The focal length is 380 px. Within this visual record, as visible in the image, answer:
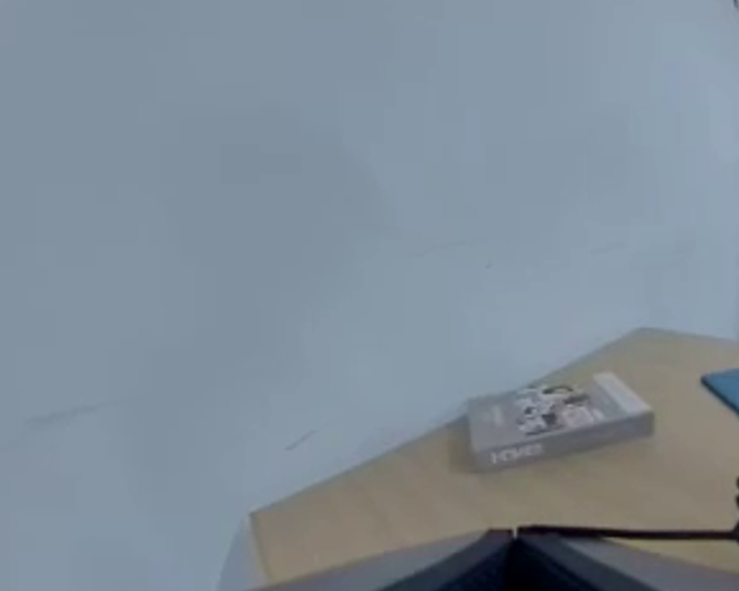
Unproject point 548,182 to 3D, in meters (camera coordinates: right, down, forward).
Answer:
(0.341, -0.235, 0.704)

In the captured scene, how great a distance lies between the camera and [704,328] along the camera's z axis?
0.991m

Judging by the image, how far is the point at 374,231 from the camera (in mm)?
594

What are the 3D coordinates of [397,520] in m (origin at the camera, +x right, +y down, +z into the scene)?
(0.021, 0.271, 0.426)

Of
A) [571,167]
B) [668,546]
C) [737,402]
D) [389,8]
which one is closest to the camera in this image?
[668,546]

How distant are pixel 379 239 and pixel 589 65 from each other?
657 mm

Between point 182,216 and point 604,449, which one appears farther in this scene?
point 182,216

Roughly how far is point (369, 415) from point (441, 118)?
0.496 metres

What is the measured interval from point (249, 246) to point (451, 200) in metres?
0.320

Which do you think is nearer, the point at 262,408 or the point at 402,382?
the point at 262,408

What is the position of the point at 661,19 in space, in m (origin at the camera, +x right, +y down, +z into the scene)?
(0.784, -0.887, 0.826)

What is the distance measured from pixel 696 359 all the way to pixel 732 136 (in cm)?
116.0

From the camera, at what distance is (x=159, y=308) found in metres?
0.502

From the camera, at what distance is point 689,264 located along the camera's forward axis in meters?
0.925

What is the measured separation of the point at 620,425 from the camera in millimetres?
423

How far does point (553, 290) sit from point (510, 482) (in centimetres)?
43.7

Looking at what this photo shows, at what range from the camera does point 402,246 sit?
0.610 metres

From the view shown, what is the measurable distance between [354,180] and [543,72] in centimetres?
46.9

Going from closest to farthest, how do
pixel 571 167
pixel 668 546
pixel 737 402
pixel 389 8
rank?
pixel 668 546, pixel 737 402, pixel 389 8, pixel 571 167

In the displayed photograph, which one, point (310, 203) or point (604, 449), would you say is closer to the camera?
point (604, 449)

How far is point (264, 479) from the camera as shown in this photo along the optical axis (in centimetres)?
54.7

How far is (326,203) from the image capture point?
0.568m

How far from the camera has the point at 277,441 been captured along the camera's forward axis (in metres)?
0.555
